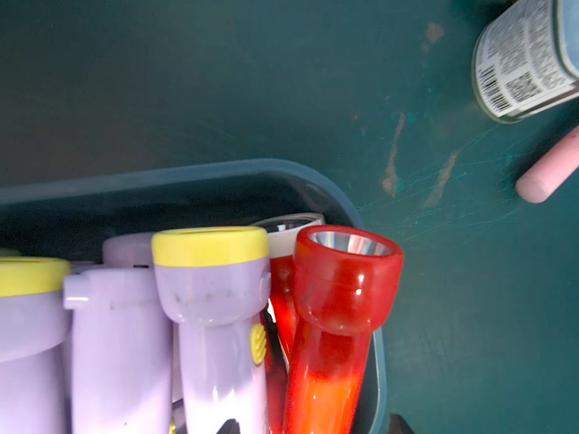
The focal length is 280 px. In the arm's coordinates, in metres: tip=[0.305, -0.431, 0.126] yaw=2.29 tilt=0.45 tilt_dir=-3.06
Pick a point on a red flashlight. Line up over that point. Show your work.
Red flashlight: pixel (333, 339)
Going straight down, the gripper lands at: (291, 363)
Gap right in the image ≈ 0.015 m
Gap up in the image ≈ 0.015 m
Image right, in the arm's axes = (cos(yaw), sin(yaw)) = (cos(2.29), sin(2.29)) = (-0.659, 0.752)
Image up, in the arm's axes = (-sin(yaw), cos(yaw)) = (-0.752, -0.659)
Move = gap right × image right + gap up × image up = 0.015 × (-0.659, 0.752) + 0.015 × (-0.752, -0.659) = (-0.021, 0.001) m
Goal = tip + move = (0.305, -0.431) + (-0.021, 0.001) = (0.284, -0.430) m
Length of the move = √((-0.021)² + 0.001²) = 0.021 m
Lined up to begin with (within 0.02 m)? 0.021 ≥ 0.02, so no
